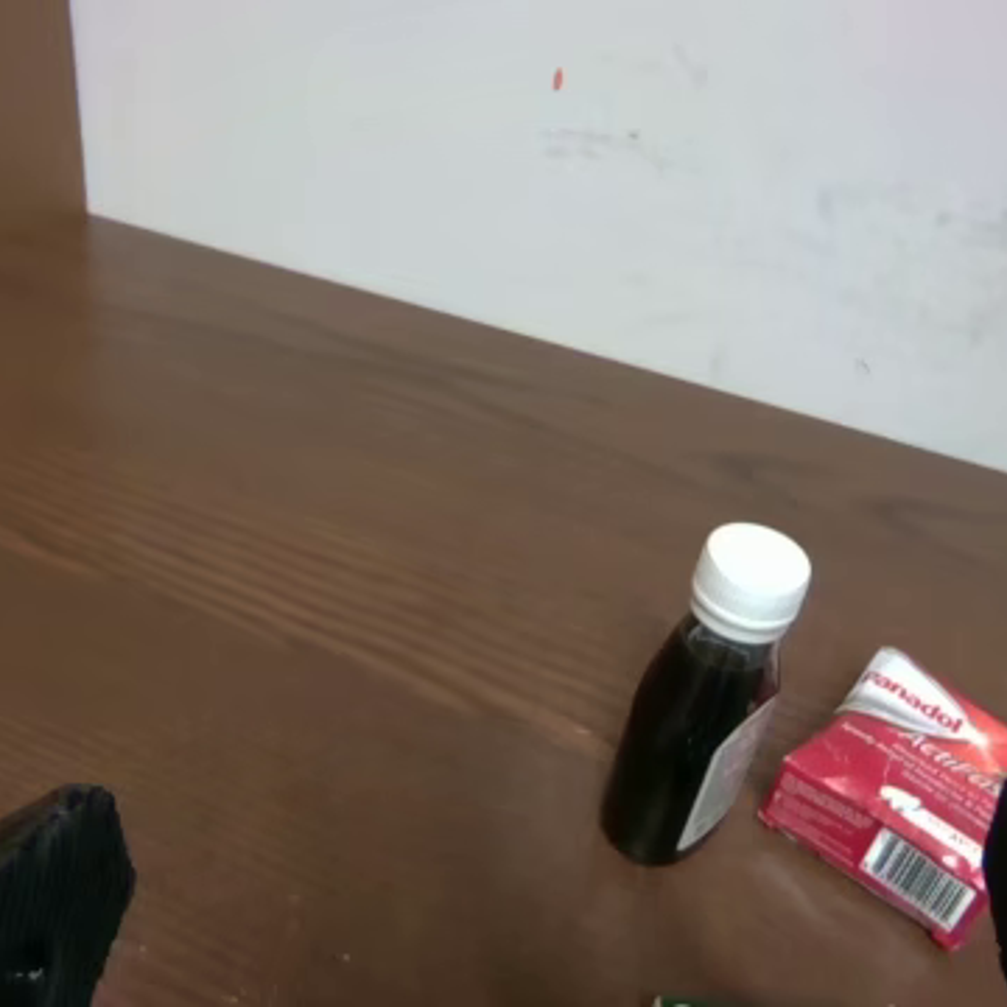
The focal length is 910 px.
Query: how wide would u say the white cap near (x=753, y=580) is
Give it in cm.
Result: 2.9 centimeters
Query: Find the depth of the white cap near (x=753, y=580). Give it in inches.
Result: 9.4 inches
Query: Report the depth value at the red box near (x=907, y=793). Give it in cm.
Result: 28.6 centimeters
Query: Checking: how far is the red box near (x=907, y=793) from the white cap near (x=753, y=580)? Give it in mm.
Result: 104 millimeters
